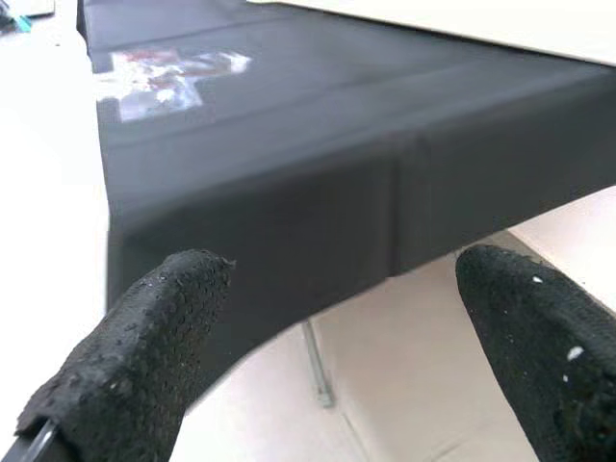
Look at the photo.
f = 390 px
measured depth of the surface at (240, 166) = 8.2 inches
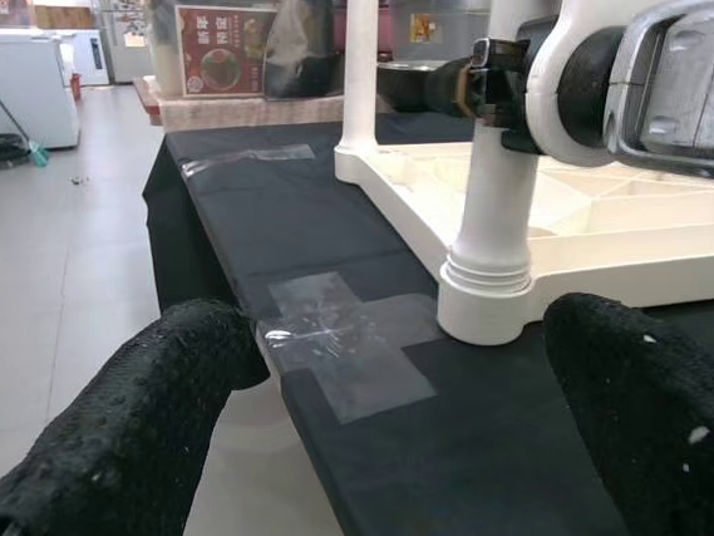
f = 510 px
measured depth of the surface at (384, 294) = 13.9 inches
